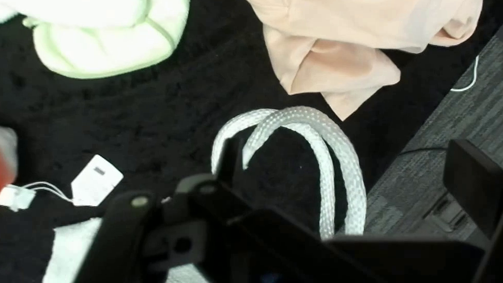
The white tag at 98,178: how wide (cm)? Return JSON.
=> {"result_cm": 3}
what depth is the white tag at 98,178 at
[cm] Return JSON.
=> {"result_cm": 36}
